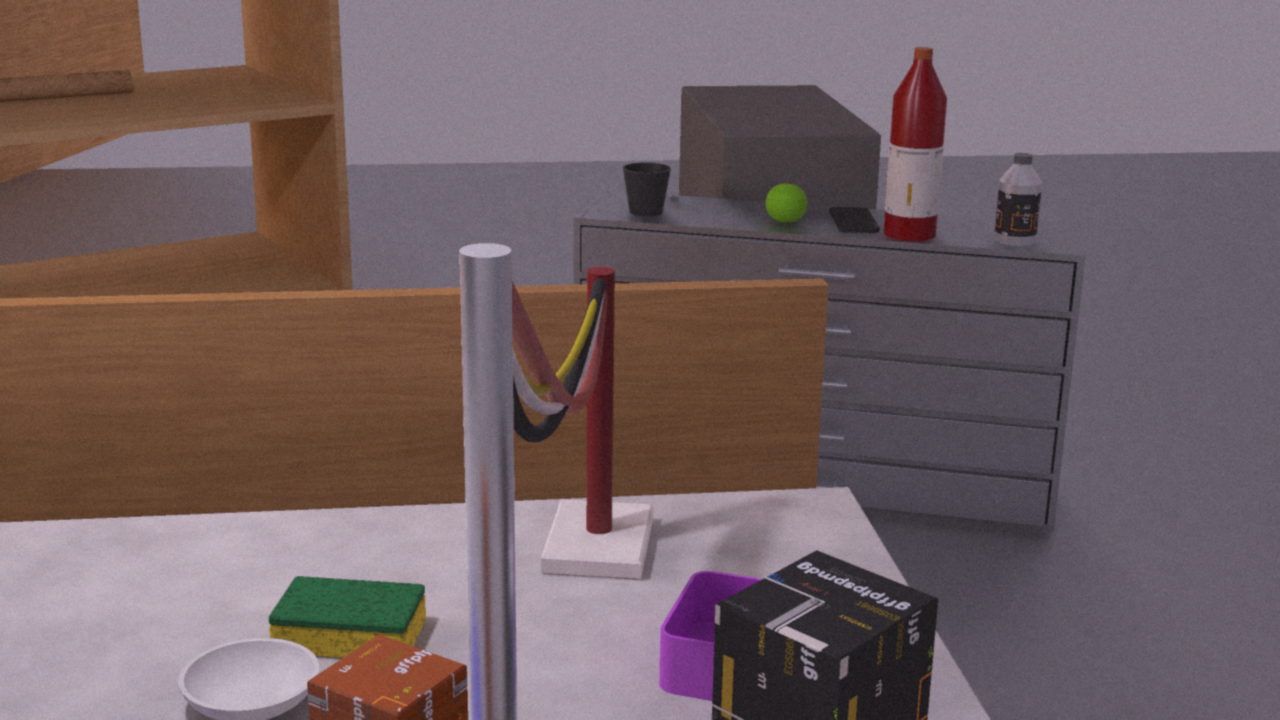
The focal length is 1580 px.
Query: Range to the sponge @ 347,613?
Result: In camera coordinates, the sponge @ 347,613 has a depth of 0.996 m.
Query: Estimate the distance from the camera to the spot at 140,318.
Result: The estimated depth of the spot at 140,318 from the camera is 1.274 m.
Query: Which is farther away in this picture, the spot at 525,436 or the spot at 372,706?
Result: Of the spot at 525,436 and the spot at 372,706, the one farther from the camera is the spot at 525,436.
Query: What's the camera depth reading for the bowl @ 248,679?
Result: The camera is separated from the bowl @ 248,679 by 0.963 m.
